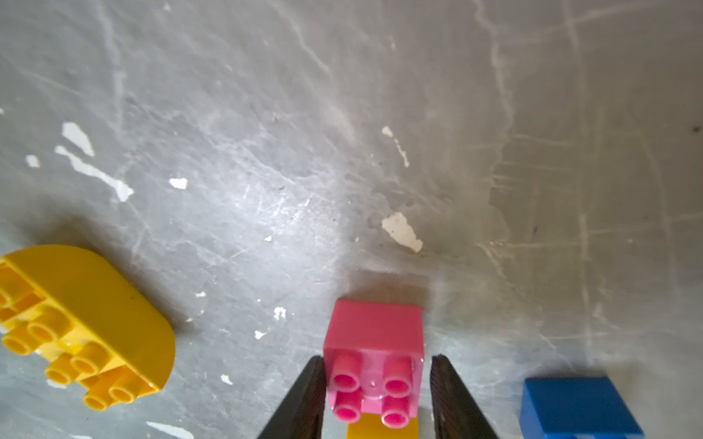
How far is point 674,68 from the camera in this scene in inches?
2.38

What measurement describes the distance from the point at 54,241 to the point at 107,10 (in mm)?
86

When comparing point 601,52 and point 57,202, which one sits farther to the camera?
point 57,202

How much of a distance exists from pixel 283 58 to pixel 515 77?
60 millimetres

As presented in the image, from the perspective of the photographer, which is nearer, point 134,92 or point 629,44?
point 629,44

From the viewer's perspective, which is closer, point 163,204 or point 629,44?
point 629,44

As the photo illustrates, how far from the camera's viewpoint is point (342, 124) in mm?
79

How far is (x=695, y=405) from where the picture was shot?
106 millimetres

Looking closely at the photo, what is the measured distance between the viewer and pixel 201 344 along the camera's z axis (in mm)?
131

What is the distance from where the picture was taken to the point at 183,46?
0.076m

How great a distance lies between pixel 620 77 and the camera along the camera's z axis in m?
0.063

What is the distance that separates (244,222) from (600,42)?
11.1 centimetres

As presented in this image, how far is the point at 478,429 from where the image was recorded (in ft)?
0.206

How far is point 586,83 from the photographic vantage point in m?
0.065

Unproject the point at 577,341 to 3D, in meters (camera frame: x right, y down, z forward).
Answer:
(0.087, 0.044, 0.100)

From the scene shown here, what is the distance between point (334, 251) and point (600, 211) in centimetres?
8.4

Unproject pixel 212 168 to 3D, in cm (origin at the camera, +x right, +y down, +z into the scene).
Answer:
(-4.3, -1.5, 9.1)
